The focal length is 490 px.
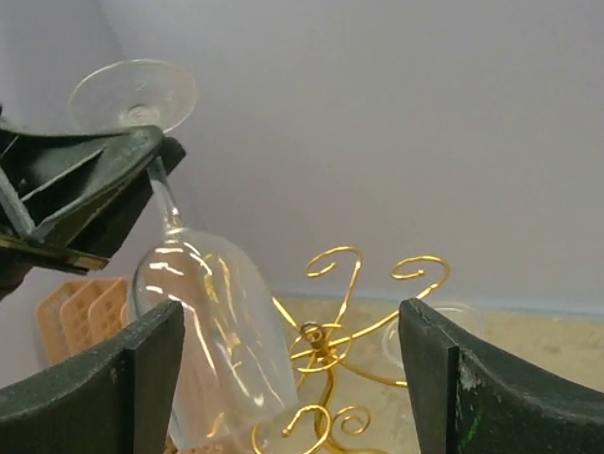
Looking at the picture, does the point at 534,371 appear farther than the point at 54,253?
No

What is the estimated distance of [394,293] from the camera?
975 mm

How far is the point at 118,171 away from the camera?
0.25 meters

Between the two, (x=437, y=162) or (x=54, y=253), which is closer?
(x=54, y=253)

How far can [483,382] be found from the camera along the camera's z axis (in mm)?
83

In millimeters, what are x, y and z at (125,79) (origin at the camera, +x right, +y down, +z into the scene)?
(-88, -73, 244)

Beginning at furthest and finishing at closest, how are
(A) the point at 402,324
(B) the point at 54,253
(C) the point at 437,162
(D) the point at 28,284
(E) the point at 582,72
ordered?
1. (D) the point at 28,284
2. (C) the point at 437,162
3. (E) the point at 582,72
4. (B) the point at 54,253
5. (A) the point at 402,324

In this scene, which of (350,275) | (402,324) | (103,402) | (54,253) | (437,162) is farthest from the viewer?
(350,275)

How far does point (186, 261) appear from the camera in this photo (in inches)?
8.53

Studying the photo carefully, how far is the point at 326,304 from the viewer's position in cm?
102.1

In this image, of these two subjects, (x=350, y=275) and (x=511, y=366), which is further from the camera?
(x=350, y=275)

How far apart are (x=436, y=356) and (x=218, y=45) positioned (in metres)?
0.86

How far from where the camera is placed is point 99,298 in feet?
2.50

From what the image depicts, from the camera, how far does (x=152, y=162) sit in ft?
0.82

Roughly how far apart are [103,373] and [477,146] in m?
0.72

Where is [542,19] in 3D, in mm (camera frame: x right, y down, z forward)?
(289, -249, 601)

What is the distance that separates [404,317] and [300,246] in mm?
908

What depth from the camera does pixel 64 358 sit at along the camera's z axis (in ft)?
2.79

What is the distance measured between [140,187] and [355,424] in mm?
580

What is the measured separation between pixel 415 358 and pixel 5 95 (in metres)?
0.91

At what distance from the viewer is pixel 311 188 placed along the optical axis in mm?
943

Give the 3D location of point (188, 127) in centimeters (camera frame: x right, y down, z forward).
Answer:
(-23.6, -20.5, 102.6)

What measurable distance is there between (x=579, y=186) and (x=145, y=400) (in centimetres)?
71.9
